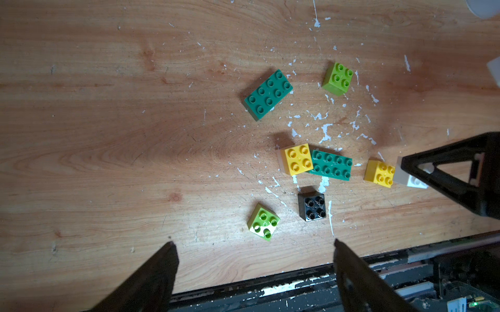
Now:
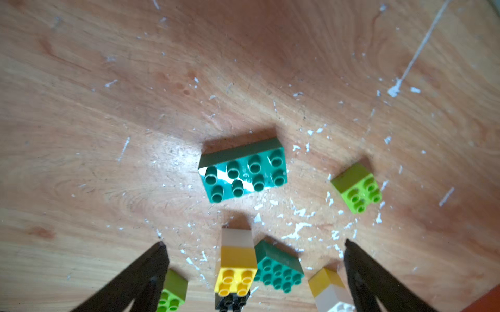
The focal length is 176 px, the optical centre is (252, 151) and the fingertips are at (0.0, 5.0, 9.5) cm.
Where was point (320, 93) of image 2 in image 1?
[282, 43]
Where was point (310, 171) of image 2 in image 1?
[305, 86]
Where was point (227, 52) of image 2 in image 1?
[232, 47]
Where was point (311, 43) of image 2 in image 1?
[264, 25]
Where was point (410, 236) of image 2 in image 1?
[413, 103]
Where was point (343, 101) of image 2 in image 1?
[296, 41]
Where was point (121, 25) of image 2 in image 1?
[189, 58]
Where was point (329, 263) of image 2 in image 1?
[370, 153]
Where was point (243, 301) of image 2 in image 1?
[322, 207]
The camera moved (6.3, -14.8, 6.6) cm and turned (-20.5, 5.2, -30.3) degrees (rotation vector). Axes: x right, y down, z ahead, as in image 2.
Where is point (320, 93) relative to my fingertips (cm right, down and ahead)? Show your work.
Same point in image 1: (282, 43)
Lens distortion: small, but non-square pixels can throw off triangulation
Estimated depth: about 13.5 cm
Right of the camera: about 5.2 cm
Down from the camera: about -4.1 cm
Offset = (right, down, depth) - fingertips = (5.2, -4.1, 13.5) - (0.0, 5.0, 9.5) = (5.2, -9.1, 4.0) cm
Would the fingertips close on that exact spot? no
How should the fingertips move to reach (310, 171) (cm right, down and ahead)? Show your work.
Same point in image 1: (305, 86)
Lens distortion: small
Corrected for the turn = (305, 86) rotated by (20.5, -5.2, 30.3) degrees = (344, 48)
Shift in y = 48 - 171 = -123 px
Pixels from centre = 48 - 151 = -103 px
Depth = (focal length * move down - pixels from centre * move ahead) / shift = (176 * (-14.8) - (-103) * 6.6) / (-123) = (-2604.8 - (-679.8)) / (-123) = -1925 / (-123) = 15.7 cm
Right of the camera = (x - centre x) * depth / focal length = (310 - 252) * 15.7 / 176 = 5.2 cm
Down from the camera = (y - centre y) * depth / focal length = (171 - 151) * 15.7 / 176 = 1.8 cm
Offset = (right, down, depth) - fingertips = (5.2, 1.8, 15.7) - (0.0, 5.0, 9.5) = (5.2, -3.2, 6.2) cm
Would the fingertips close on that exact spot? no
